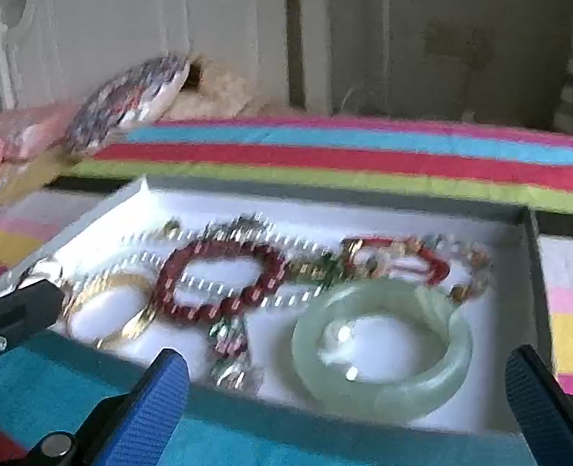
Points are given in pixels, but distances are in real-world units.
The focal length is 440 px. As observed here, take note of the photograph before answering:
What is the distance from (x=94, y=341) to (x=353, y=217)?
0.179 m

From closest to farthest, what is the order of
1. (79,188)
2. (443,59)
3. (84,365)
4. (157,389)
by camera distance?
1. (157,389)
2. (84,365)
3. (79,188)
4. (443,59)

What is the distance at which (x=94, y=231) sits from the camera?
12.00 inches

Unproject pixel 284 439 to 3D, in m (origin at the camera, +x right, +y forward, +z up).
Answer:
(-0.003, 0.157, -0.079)

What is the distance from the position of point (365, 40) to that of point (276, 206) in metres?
0.928

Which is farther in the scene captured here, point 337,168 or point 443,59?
point 443,59

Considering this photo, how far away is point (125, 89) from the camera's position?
0.998 meters

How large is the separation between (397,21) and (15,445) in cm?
114.6

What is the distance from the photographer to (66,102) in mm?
1441

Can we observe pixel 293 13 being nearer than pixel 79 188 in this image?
No

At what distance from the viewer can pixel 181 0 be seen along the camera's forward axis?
1.192 m

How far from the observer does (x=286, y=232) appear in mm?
304

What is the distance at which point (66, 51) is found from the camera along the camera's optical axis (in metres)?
1.434

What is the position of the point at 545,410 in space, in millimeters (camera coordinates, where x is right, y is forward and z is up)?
(54, 77, -38)

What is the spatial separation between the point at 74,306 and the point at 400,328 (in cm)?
18.8

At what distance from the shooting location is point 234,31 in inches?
46.60

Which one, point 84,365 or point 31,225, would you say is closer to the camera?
point 84,365

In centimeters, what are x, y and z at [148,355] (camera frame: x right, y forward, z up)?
(-7.1, 21.2, -6.1)

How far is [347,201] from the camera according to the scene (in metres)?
0.291

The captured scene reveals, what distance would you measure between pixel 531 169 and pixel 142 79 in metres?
0.890

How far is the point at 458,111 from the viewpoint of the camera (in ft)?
3.531

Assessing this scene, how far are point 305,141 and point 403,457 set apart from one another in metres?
0.396

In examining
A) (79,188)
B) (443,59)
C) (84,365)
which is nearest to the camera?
(84,365)
